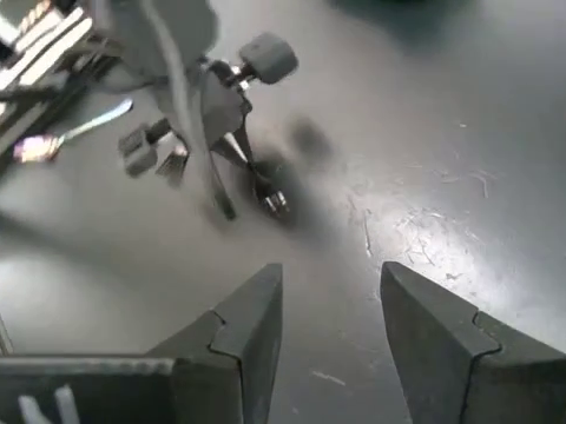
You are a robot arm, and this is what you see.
Question: For this image, determine the depth of the surface at x=445, y=34.
Answer: 41.4 centimeters.

Question: What is the depth value of the surface at x=189, y=223?
Answer: 42.7 centimeters.

Question: Find out if the surface at x=376, y=94 is farther than 60 centimeters from the camera
Answer: No.

Question: Work out how far the surface at x=311, y=339 is from the camera's viewpoint.
Answer: 33.4 centimeters.

Question: Let me check the distance from the surface at x=445, y=34 to the surface at x=91, y=59.
Answer: 50.4 centimeters.

Question: Of the surface at x=91, y=59 and the surface at x=521, y=242, which is a longer way from the camera?
Answer: The surface at x=91, y=59.

Question: Please report the distance between the lens and the surface at x=461, y=287.
Answer: 31.0 centimeters.

Question: Between the surface at x=461, y=287 and the surface at x=311, y=339, what's the distance?
Answer: 13.4 centimeters.

